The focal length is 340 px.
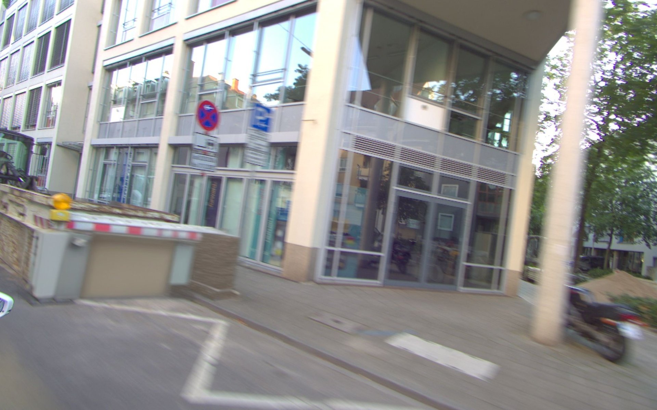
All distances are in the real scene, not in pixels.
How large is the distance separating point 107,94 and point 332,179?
13.0 metres

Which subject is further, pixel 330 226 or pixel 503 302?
pixel 503 302

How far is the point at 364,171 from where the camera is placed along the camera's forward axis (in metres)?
11.4

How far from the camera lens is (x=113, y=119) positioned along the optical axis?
46.1ft

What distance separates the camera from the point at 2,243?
19.5 feet

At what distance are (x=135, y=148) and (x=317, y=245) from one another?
30.8 feet

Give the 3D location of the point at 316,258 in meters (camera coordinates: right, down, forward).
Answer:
(-0.31, 0.96, 7.57)

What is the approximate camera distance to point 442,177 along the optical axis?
1017 cm

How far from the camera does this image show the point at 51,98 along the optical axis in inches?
741

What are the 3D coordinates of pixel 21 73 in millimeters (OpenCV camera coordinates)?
(-20670, -9054, 22583)

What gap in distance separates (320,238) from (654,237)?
107 ft

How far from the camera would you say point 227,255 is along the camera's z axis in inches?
363

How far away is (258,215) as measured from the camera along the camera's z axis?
29.4 feet

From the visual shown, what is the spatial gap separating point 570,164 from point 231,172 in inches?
308

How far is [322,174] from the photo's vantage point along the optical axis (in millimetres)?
7475

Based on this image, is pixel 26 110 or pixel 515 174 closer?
pixel 515 174

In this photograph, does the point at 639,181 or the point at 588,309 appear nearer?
the point at 588,309

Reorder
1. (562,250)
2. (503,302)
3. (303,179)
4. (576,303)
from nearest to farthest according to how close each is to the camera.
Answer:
(562,250) → (576,303) → (303,179) → (503,302)

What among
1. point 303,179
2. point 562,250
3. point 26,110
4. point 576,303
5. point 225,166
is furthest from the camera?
point 26,110

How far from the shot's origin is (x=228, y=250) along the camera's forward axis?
927 cm

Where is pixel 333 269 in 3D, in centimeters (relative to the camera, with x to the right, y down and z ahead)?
(9, 123, 785)

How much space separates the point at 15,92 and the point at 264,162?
2686 centimetres

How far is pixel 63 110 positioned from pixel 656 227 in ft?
158
